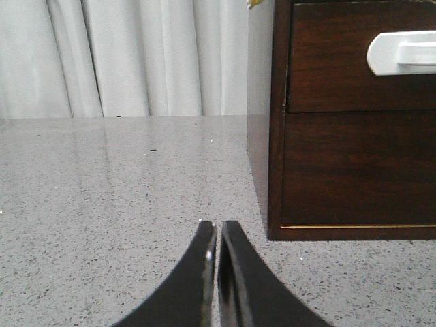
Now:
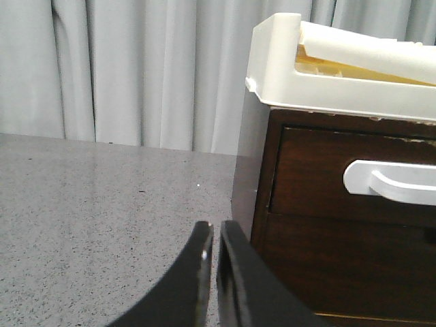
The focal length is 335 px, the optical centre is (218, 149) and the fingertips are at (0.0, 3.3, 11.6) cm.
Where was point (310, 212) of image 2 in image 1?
[332, 106]
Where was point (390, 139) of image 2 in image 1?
[417, 3]
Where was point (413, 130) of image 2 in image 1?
out of view
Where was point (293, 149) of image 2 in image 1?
[306, 30]
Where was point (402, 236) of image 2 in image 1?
out of view
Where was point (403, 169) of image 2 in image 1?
[435, 36]
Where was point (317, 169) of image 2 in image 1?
[335, 51]
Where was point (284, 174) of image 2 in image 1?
[299, 63]
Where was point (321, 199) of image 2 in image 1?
[344, 89]
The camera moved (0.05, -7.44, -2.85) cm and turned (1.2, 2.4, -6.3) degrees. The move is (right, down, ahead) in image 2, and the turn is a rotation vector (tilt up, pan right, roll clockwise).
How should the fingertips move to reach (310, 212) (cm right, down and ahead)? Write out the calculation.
Match in image 1: (332, 106)
Lens distortion: small
With the camera's turn undone = (332, 106) rotated by (-1.2, -2.4, 6.3) degrees = (320, 125)
Parallax in y = 125 - 212 = -87 px
Pixels from centre = 125 - 149 = -24 px
Depth = (focal length * move down - pixels from centre * move ahead) / parallax = (335 * (-7.44) - (-24) * (-2.85)) / (-87) = (-2492.4 - 68.4) / (-87) = -2560.8 / (-87) = 29.4 cm
Right of the camera = (x - centre x) * depth / focal length = (310 - 218) * 29.4 / 335 = 8.1 cm
Down from the camera = (y - centre y) * depth / focal length = (212 - 149) * 29.4 / 335 = 5.5 cm
Offset = (right, down, depth) - fingertips = (8.1, 5.5, 29.4) - (0.0, 3.3, 11.6) = (8.1, 2.2, 17.8) cm
Would closing now pinch that exact spot? no
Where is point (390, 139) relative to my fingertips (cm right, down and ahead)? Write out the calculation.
Match in image 1: (417, 3)
Lens distortion: small
With the camera's turn undone = (417, 3) rotated by (-1.2, -2.4, 6.3) degrees = (411, 36)
Parallax in y = 36 - 139 = -103 px
Pixels from centre = 36 - 149 = -113 px
Depth = (focal length * move down - pixels from centre * move ahead) / parallax = (335 * (-7.44) - (-113) * (-2.85)) / (-103) = (-2492.4 - 322.05) / (-103) = -2814.45 / (-103) = 27.3 cm
Right of the camera = (x - centre x) * depth / focal length = (390 - 218) * 27.3 / 335 = 14.0 cm
Down from the camera = (y - centre y) * depth / focal length = (139 - 149) * 27.3 / 335 = -0.8 cm
Offset = (right, down, depth) - fingertips = (14.0, -0.8, 27.3) - (0.0, 3.3, 11.6) = (14.0, -4.1, 15.7) cm
Would closing now pinch that exact spot? no
